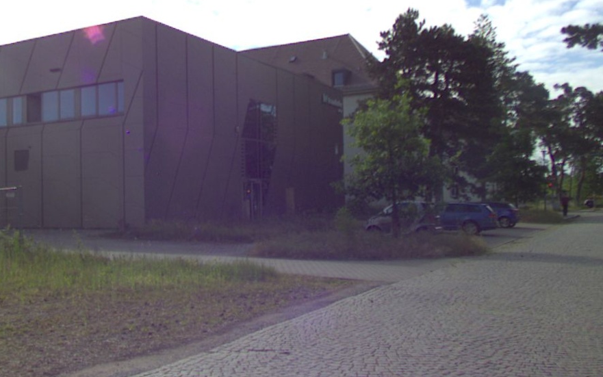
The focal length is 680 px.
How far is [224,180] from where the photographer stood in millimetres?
38460

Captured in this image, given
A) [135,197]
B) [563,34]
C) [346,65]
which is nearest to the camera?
[135,197]

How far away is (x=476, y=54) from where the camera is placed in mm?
62066

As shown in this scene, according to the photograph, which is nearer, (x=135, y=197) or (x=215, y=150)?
(x=135, y=197)

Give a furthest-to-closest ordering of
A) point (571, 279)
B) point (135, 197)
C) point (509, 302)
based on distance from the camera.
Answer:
point (135, 197) → point (571, 279) → point (509, 302)

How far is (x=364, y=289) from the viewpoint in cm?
1209

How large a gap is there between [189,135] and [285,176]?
1210 centimetres

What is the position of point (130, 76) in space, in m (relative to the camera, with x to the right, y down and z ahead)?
(-8.12, -5.20, 31.66)

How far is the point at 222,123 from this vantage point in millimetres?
38525

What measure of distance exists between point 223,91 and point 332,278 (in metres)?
25.7

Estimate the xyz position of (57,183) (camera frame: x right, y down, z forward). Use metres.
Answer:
(-12.47, -0.28, 33.44)

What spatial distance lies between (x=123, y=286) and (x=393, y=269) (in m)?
6.92

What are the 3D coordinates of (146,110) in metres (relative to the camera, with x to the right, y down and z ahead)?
(-7.32, -3.62, 31.71)

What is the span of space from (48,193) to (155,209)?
6301 mm

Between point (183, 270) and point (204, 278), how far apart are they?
3.52 ft

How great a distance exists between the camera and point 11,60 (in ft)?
114

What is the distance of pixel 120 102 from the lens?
3640 cm

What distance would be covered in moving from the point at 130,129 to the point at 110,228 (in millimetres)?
4779

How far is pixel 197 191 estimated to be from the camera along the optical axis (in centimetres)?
3567

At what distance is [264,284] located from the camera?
13101 millimetres

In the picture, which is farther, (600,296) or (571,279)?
(571,279)

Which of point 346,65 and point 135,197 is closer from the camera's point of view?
point 135,197

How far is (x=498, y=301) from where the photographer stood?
11.0 metres
